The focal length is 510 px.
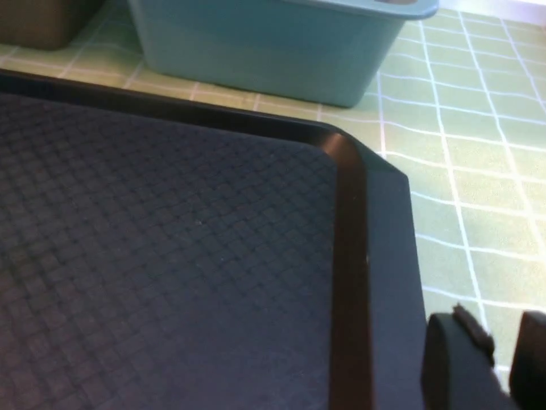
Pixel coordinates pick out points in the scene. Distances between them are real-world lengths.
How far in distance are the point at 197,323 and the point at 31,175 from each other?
4.95 inches

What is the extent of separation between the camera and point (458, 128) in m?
0.345

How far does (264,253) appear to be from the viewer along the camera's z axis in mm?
247

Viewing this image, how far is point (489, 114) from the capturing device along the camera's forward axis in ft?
1.191

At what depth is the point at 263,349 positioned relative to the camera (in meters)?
0.210

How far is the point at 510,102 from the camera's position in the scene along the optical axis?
37.7 cm

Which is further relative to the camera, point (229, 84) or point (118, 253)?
point (229, 84)

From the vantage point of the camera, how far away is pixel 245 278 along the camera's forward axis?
9.27 inches

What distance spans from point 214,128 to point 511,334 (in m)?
0.196

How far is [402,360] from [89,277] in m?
0.136

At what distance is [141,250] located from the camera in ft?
0.791

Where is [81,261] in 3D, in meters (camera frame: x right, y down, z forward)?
(-0.086, 0.025, 0.234)

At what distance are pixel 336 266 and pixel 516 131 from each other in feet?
0.622

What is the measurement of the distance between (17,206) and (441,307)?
20.9cm

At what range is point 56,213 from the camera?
25.4 cm

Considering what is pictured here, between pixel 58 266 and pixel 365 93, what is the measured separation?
238mm

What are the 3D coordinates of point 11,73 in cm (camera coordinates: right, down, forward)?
(-15.7, -7.9, 31.6)

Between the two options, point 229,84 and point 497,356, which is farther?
point 229,84

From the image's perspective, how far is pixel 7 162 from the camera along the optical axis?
277 millimetres

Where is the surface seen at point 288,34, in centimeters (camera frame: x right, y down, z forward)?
(0.9, -10.2, 31.1)
